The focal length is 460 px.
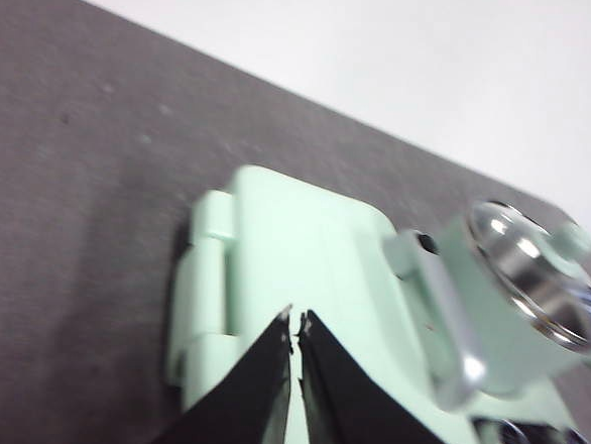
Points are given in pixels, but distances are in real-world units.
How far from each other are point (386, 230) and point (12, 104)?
0.358m

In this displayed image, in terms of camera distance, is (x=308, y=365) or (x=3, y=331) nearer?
(x=308, y=365)

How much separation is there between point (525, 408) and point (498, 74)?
59.8 centimetres

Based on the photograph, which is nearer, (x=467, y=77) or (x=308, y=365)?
(x=308, y=365)

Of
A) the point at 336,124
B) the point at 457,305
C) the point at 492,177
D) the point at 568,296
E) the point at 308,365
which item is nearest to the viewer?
the point at 308,365

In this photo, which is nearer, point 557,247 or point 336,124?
point 557,247

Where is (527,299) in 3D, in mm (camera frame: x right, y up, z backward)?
(168, -56, -334)

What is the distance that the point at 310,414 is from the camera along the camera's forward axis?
0.111 m

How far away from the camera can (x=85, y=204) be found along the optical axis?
380mm

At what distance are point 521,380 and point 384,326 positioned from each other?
0.461 ft

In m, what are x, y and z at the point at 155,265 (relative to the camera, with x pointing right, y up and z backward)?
(-0.114, -0.036, -0.374)

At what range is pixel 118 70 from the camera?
0.540 meters

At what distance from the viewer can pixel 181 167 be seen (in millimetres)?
477

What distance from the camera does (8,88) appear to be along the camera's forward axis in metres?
0.426

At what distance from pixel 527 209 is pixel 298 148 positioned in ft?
1.895

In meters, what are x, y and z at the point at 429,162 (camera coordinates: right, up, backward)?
(0.248, 0.110, -0.849)

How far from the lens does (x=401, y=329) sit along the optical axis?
333 mm

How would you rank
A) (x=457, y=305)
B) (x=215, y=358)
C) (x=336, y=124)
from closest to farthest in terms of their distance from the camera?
(x=215, y=358), (x=457, y=305), (x=336, y=124)

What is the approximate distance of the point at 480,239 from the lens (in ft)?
1.195

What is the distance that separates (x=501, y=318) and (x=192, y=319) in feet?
0.751

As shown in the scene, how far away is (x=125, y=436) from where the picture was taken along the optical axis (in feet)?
0.915

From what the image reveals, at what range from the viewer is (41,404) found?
0.878 ft

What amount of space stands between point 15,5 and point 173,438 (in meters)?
0.612
